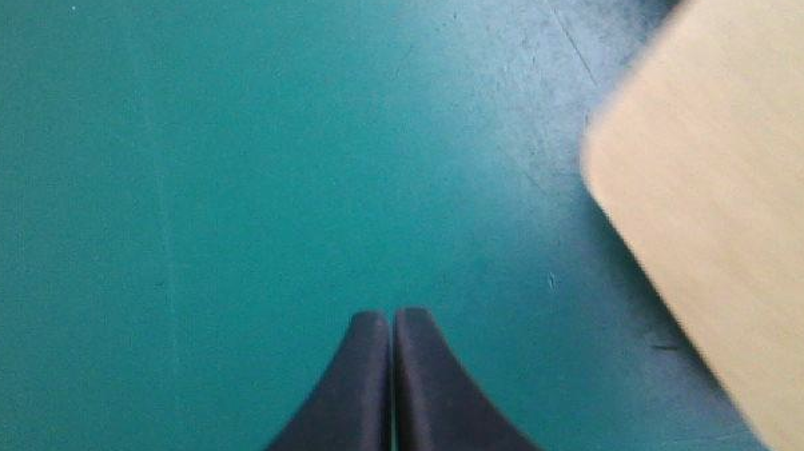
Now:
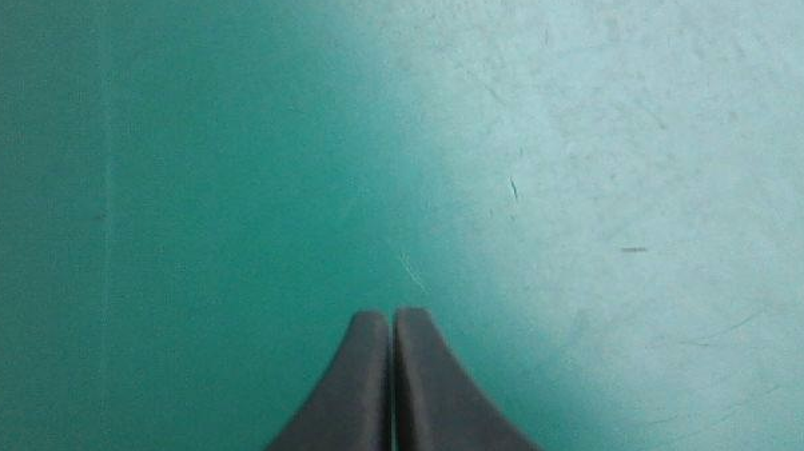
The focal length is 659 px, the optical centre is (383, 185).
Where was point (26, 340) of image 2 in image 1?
[106, 393]
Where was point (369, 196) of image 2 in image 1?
[410, 278]
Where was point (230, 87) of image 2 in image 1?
[273, 159]
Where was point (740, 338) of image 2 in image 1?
[762, 438]
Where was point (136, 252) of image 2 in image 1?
[197, 318]
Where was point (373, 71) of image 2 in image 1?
[411, 150]
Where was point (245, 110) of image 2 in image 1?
[288, 183]
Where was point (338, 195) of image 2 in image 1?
[381, 275]
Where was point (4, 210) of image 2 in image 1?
[72, 270]
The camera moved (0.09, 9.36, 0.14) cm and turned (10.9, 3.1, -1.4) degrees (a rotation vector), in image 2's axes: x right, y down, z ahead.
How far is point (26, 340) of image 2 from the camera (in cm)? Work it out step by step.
In image 1: (106, 393)
Lens distortion: small
Without the rotation = (106, 393) rotated by (-10.9, -3.1, 1.4) degrees = (30, 541)
Disparity in y = 541 - 340 = 201 px
Pixels from centre = 541 - 185 = 356 px
Depth = (focal length * move down - pixels from centre * move ahead) / disparity = (659 * 9.36 - 356 * 0.14) / 201 = (6168.24 - 49.84) / 201 = 6118.4 / 201 = 30.4 cm
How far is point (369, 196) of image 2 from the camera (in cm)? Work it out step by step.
In image 1: (410, 278)
Lens distortion: small
Without the rotation = (410, 278) rotated by (-10.9, -3.1, 1.4) degrees = (371, 411)
Disparity in y = 411 - 196 = 215 px
Pixels from centre = 411 - 185 = 226 px
Depth = (focal length * move down - pixels from centre * move ahead) / disparity = (659 * 9.36 - 226 * 0.14) / 215 = (6168.24 - 31.64) / 215 = 6136.6 / 215 = 28.5 cm
